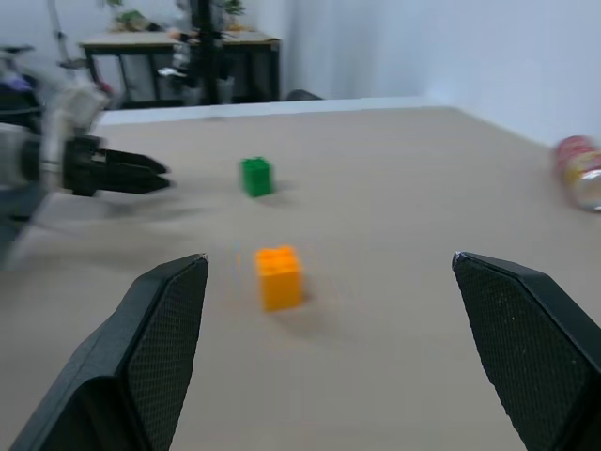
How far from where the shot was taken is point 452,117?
2.599ft

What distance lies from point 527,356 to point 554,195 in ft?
1.626

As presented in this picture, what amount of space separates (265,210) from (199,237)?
8.5 cm

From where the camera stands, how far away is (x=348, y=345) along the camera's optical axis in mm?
261

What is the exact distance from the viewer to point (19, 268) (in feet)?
1.089

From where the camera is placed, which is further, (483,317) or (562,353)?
(483,317)

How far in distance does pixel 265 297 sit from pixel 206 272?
0.183 m

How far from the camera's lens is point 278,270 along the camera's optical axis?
268 mm

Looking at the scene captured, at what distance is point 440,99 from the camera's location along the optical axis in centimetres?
90.5

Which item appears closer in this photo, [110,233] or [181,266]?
[181,266]

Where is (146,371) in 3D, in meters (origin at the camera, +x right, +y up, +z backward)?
(-0.026, -0.025, -0.063)

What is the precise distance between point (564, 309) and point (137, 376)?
2.97 inches

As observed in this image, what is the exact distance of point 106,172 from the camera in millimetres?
390

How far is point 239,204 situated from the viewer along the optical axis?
438 mm

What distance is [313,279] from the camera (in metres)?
0.321

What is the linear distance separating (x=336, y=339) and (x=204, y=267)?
0.189 meters

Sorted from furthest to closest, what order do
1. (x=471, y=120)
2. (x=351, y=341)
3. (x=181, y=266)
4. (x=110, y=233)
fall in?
(x=471, y=120), (x=110, y=233), (x=351, y=341), (x=181, y=266)

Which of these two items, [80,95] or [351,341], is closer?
[351,341]

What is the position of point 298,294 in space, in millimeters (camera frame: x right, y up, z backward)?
(1, -52, -283)

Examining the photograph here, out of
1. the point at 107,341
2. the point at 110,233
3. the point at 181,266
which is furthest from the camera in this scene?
the point at 110,233

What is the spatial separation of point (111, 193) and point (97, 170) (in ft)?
0.253

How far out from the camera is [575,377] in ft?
0.195

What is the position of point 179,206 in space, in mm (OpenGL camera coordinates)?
(-136, 22, -431)
